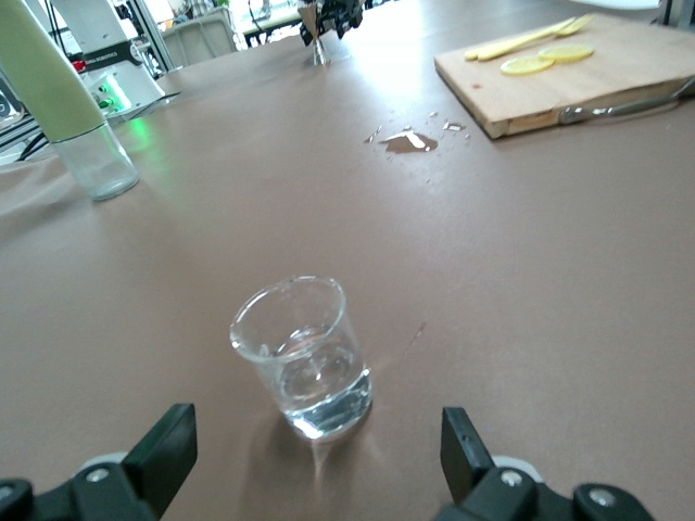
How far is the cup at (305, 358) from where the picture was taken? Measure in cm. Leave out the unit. 15.9
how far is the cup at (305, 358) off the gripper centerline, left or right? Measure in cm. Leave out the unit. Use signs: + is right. -0.6
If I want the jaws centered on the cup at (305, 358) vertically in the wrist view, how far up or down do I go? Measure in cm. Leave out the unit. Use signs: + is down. -2.4
